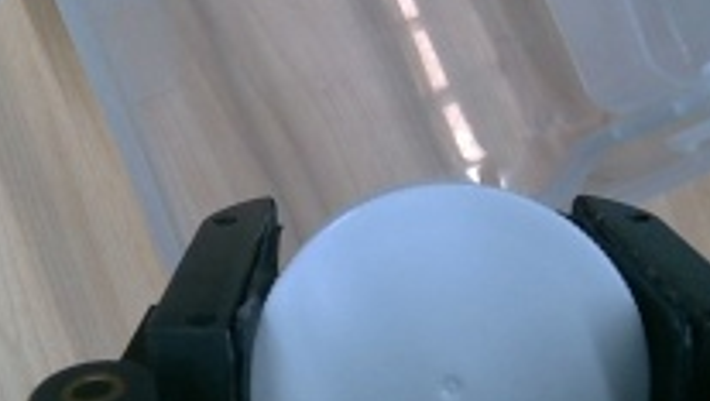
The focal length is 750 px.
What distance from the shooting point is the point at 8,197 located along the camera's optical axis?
269mm

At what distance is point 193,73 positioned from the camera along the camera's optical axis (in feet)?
0.93

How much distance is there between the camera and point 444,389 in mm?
77

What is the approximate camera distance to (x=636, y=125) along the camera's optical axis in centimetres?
31.2

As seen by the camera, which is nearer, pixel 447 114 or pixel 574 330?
pixel 574 330

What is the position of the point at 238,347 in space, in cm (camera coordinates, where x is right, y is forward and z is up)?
(-1.2, 7.6, -1.5)

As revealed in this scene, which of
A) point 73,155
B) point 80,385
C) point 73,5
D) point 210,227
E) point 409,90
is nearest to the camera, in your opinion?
point 80,385

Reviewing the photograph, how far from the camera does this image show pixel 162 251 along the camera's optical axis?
0.28 metres

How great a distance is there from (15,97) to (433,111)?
0.16 m

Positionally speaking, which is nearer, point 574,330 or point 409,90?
point 574,330

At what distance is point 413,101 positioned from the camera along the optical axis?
29.7 cm

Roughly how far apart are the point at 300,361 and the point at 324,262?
0.01 meters

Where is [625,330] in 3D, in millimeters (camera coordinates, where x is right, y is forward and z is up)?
(29, 79, -14)

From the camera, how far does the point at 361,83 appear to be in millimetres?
294

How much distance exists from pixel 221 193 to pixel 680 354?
0.738 ft

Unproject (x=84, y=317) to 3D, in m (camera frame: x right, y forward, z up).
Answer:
(-0.097, 0.268, -0.042)

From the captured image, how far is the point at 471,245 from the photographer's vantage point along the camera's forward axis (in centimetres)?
8.0

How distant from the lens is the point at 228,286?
0.08 meters

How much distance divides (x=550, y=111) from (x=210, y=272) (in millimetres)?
245

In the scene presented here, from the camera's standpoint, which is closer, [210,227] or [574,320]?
[574,320]

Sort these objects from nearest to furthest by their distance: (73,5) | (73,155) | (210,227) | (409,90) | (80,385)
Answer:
(80,385) → (210,227) → (73,5) → (73,155) → (409,90)

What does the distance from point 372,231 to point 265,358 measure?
1.7 centimetres
